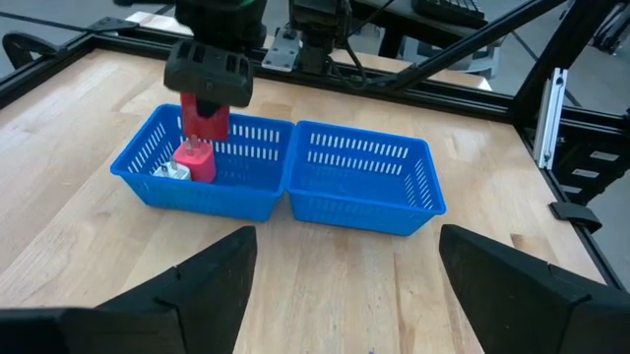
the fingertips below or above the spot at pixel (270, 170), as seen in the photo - below
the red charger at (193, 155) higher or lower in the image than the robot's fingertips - higher
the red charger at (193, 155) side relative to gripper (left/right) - left
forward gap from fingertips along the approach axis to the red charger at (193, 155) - 8 in
